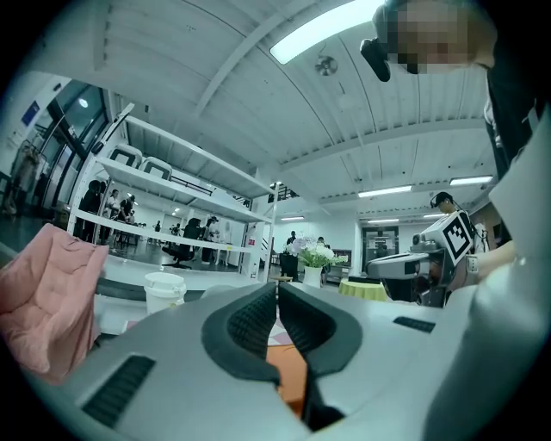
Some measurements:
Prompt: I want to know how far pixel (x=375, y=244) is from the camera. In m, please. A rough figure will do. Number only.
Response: 4.5

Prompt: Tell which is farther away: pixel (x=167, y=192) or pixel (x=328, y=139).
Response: pixel (x=328, y=139)

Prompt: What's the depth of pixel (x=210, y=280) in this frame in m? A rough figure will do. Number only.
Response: 1.3

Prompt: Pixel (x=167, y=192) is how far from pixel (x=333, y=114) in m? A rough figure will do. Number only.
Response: 2.2

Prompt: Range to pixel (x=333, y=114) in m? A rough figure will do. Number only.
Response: 1.4

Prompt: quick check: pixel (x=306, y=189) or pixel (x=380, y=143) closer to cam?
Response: pixel (x=380, y=143)

